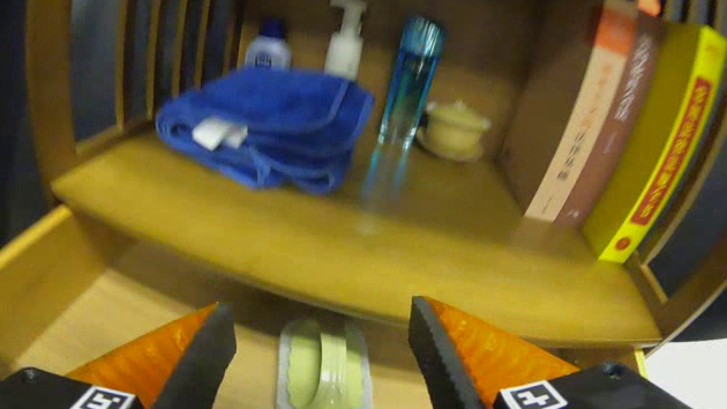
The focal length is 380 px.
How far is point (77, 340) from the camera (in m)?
0.251
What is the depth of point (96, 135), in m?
0.339
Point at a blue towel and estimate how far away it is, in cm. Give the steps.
Position in the image: (304, 108)
Endpoints: (156, 118), (358, 135)
Apparent size = √((358 - 156)² + (135 - 118)²) = 203 px
True size ≈ 19.5 cm
Distance from the camera = focal length × true size / apparent size = 380 × 19.5 / 203 = 36.5 cm
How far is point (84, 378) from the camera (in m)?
0.075
